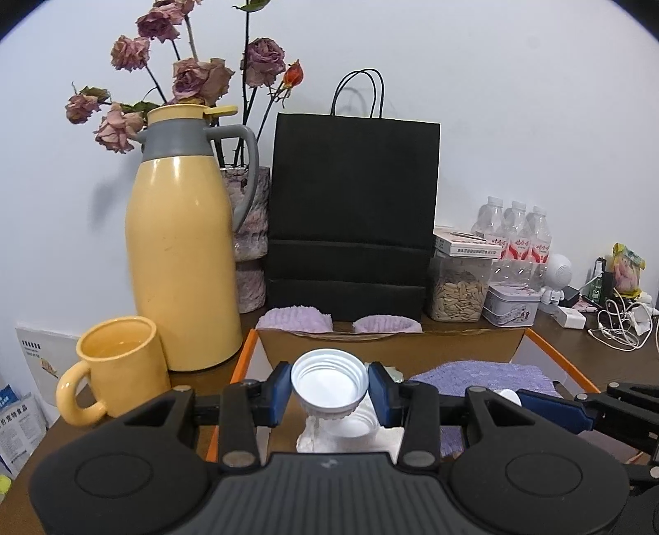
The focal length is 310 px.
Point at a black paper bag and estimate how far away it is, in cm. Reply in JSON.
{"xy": [350, 214], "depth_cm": 45.1}
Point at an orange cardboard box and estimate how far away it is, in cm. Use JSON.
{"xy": [242, 371], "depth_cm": 23.9}
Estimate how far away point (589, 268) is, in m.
0.604
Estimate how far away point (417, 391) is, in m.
0.100
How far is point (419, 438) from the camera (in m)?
0.068
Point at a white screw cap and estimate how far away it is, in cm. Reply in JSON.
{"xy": [328, 381], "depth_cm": 14.3}
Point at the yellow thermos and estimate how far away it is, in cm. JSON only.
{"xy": [181, 264], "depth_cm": 30.0}
